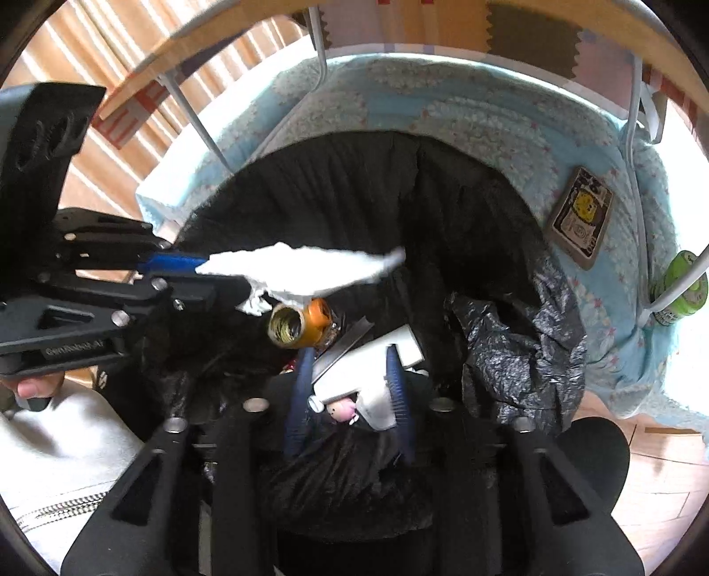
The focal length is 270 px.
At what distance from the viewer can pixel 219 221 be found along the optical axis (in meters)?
0.176

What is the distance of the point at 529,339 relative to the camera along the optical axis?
0.304ft

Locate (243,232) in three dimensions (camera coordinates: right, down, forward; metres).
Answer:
(-0.084, -0.043, 0.191)

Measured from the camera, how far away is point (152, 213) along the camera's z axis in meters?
0.640

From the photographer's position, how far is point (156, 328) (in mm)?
145

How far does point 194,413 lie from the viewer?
139 millimetres

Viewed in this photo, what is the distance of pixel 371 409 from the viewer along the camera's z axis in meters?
0.231

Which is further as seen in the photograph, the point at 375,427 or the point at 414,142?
the point at 375,427

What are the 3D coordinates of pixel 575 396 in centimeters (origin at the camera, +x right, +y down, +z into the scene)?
(9.0, 4.3, 7.6)

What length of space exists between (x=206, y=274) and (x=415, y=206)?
0.124 m

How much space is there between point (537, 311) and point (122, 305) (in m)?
0.166

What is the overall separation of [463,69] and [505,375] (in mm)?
548

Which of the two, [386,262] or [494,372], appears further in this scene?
[386,262]

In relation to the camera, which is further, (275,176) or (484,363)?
(275,176)

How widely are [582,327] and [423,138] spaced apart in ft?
0.409

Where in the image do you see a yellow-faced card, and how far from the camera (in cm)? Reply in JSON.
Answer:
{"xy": [580, 217], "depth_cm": 23.9}

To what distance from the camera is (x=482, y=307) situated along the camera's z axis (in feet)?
0.408

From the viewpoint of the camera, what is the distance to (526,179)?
0.270 metres
